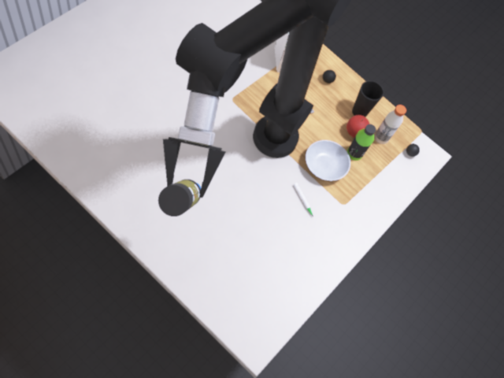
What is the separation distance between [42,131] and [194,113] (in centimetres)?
62.0

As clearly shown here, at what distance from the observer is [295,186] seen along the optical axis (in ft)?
5.215

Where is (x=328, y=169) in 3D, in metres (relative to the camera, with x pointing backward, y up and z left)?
(-1.638, 0.056, -0.221)

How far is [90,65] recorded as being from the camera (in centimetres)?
167.0

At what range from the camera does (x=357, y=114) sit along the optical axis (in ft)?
5.654

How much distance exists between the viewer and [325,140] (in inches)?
64.82

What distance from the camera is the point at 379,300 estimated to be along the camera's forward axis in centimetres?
214.5

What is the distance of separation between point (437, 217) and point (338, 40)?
3.145ft

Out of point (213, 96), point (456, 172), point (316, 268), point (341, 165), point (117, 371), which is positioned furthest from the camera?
point (456, 172)

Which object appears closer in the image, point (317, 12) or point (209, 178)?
point (317, 12)

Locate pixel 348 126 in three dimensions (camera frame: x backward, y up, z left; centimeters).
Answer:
(-167.3, 18.4, -28.4)

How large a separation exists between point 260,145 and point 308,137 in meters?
0.164

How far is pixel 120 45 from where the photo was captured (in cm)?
172.0

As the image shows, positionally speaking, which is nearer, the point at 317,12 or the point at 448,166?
the point at 317,12

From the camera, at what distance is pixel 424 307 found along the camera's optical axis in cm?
216.1

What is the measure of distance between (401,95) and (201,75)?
169.0cm

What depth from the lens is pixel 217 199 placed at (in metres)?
1.545
